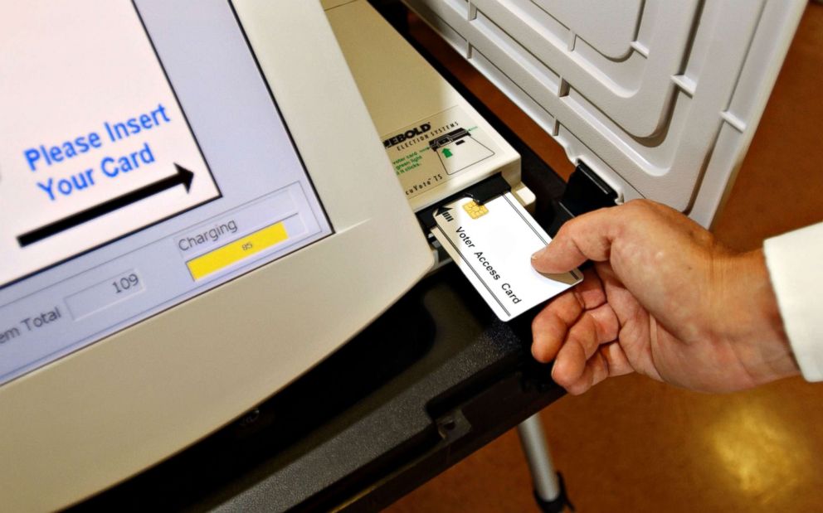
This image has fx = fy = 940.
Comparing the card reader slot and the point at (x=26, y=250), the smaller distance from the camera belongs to the point at (x=26, y=250).
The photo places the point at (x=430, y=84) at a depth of 0.556 m.
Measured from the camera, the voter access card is 0.504 m away.
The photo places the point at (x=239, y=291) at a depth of 0.439 m.
